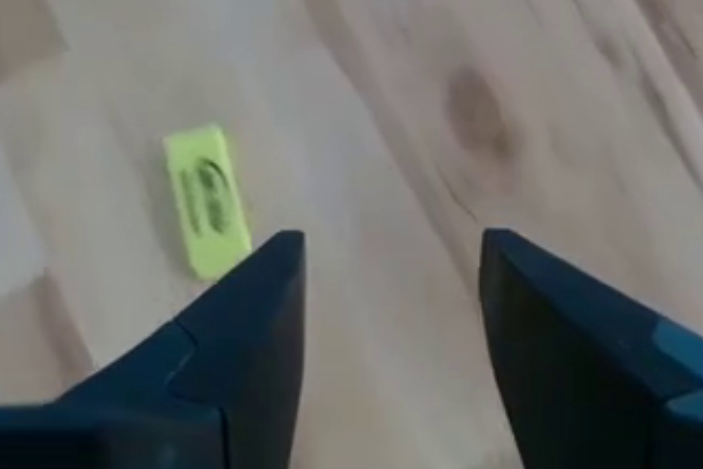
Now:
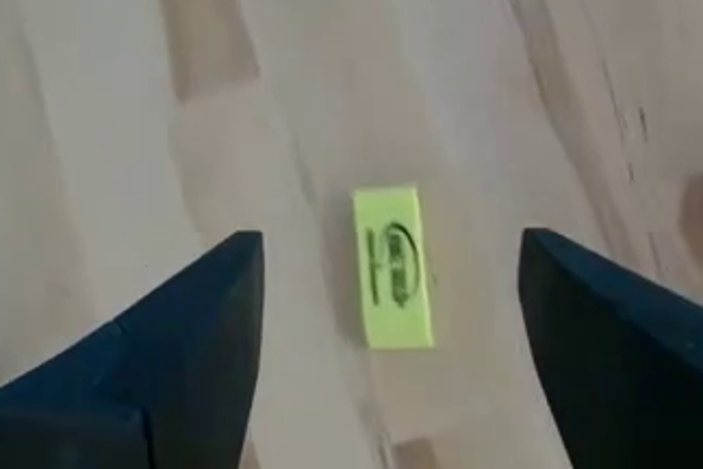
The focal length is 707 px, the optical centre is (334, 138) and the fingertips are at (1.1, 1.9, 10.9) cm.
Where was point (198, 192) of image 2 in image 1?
[23, 164]
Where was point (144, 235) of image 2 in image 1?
out of view
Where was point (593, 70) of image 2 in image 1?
[359, 1]
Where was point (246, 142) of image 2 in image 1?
[62, 110]
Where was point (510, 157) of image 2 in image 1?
[300, 86]
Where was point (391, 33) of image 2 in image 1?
out of view
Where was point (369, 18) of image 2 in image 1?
out of view
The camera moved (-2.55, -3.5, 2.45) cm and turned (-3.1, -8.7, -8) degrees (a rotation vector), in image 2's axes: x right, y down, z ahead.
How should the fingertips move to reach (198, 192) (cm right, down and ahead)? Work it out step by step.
Same point in image 1: (23, 164)
Lens distortion: small
Without the rotation = (23, 164) rotated by (3.1, 8.7, 8) degrees = (145, 91)
Disparity in y = 91 - 192 = -101 px
Pixels from centre = 91 - 138 = -47 px
Depth = (focal length * move down - pixels from centre * move ahead) / disparity = (707 * (-3.5) - (-47) * 2.45) / (-101) = (-2474.5 - (-115.15)) / (-101) = -2359.35 / (-101) = 23.4 cm
Right of the camera = (x - centre x) * depth / focal length = (198 - 334) * 23.4 / 707 = -4.5 cm
Down from the camera = (y - centre y) * depth / focal length = (192 - 138) * 23.4 / 707 = 1.8 cm
From the fingertips = (right, down, depth) - fingertips = (-4.5, 1.8, 23.4) - (1.1, 1.9, 10.9) = (-5.6, -0.1, 12.5) cm
Would the fingertips close on that exact spot? no
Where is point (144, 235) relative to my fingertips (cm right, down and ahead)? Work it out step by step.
Same point in image 1: out of view, so can't triangulate
Depth by eye: about 24.0 cm
Right of the camera = (x - centre x) * depth / focal length = (144 - 334) * 24.0 / 707 = -6.4 cm
Down from the camera = (y - centre y) * depth / focal length = (235 - 138) * 24.0 / 707 = 3.3 cm
From the fingertips = (right, down, depth) - fingertips = (-6.4, 3.3, 24.0) - (1.1, 1.9, 10.9) = (-7.5, 1.4, 13.1) cm
Would the fingertips close on that exact spot? no
